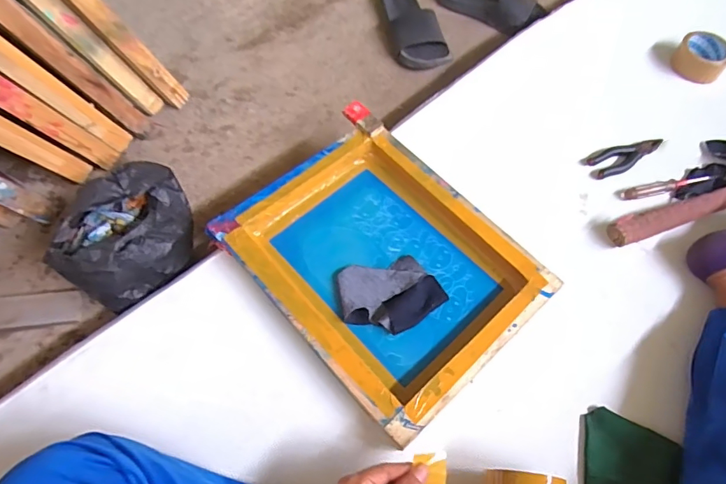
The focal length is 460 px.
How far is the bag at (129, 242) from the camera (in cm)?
68.1
